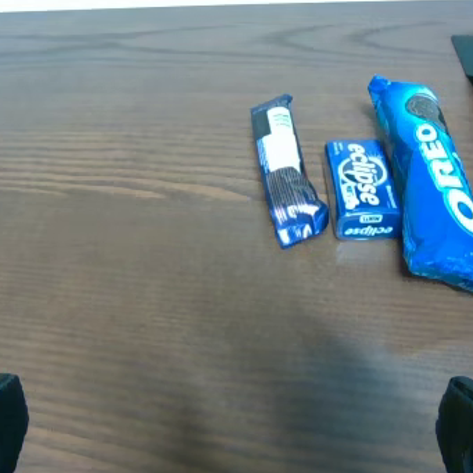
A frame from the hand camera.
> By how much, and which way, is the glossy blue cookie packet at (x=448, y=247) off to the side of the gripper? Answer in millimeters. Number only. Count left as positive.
-115
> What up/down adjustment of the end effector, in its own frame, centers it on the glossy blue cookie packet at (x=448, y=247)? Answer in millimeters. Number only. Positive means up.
-33
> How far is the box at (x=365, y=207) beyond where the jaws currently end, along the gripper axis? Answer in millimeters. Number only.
182
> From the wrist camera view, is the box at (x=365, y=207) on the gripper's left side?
no
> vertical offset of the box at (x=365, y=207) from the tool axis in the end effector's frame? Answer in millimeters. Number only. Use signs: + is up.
-29
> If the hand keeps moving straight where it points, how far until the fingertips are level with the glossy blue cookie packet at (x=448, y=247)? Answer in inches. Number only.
5.4
